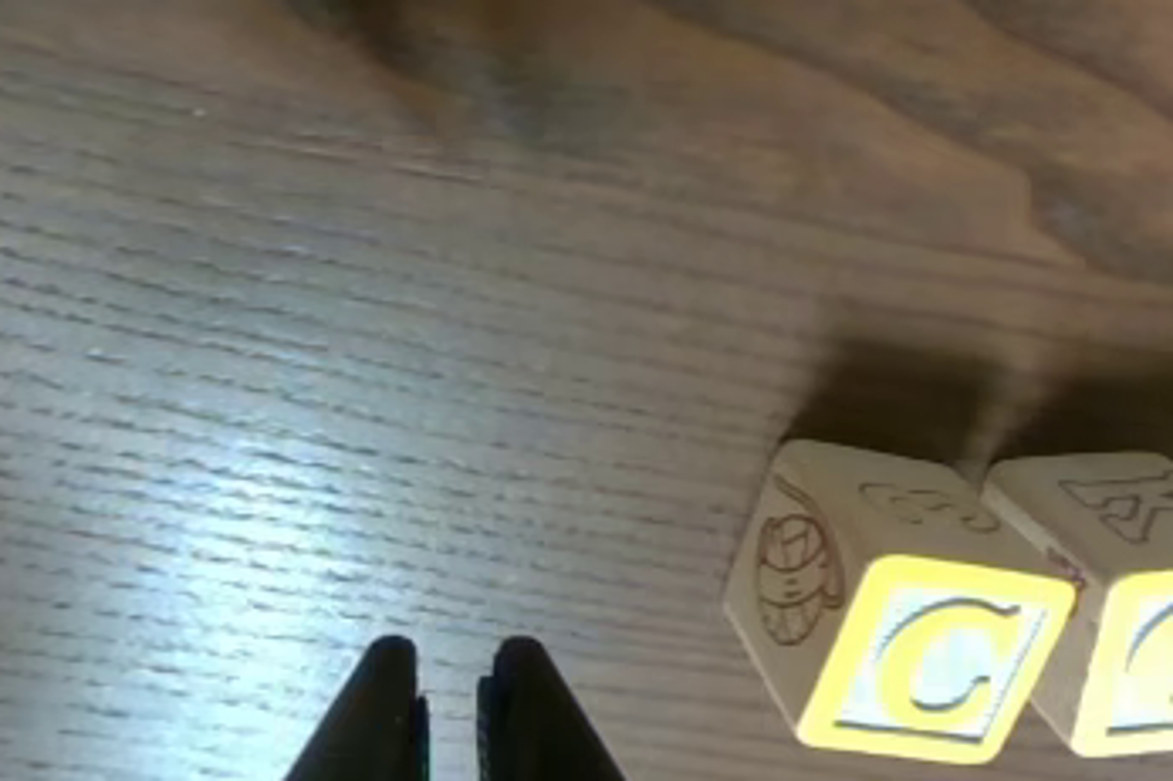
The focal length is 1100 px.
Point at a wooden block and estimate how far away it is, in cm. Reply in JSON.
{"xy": [890, 600], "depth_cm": 13.5}
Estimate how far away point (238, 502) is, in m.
0.15
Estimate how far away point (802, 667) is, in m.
0.14
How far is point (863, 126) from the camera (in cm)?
14.5
